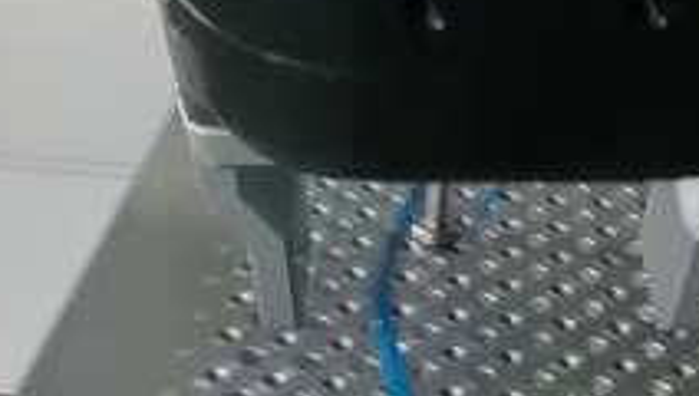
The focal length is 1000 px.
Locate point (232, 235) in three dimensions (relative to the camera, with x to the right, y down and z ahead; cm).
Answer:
(-4.7, 1.5, 40.6)

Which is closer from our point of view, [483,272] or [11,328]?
[483,272]

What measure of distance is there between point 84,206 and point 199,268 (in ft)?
4.173

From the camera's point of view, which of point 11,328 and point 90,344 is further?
point 11,328

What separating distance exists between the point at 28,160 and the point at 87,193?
0.397 feet

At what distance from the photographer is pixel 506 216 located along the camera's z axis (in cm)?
41.9

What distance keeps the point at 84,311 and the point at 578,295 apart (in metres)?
0.183

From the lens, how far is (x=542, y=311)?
1.212 feet

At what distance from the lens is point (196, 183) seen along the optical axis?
43.7 cm

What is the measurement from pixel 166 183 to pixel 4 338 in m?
1.024

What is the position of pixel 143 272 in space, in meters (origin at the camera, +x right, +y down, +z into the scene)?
(-0.078, 0.028, 0.385)

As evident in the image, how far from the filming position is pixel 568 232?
1.341ft

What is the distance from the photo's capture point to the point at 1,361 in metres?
1.333

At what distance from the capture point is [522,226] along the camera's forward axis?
41.3 centimetres

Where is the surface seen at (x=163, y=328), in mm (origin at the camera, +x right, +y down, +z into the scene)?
(-66, 47, 360)

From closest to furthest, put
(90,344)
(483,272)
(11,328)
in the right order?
(90,344), (483,272), (11,328)

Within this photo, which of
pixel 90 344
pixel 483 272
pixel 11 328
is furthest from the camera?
pixel 11 328

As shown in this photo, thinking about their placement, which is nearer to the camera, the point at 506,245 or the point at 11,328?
the point at 506,245

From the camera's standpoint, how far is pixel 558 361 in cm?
34.7

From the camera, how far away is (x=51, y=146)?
164.9cm

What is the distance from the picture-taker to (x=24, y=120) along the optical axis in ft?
5.324

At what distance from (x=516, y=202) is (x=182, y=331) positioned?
0.154m

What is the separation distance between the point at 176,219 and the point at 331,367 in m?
0.108
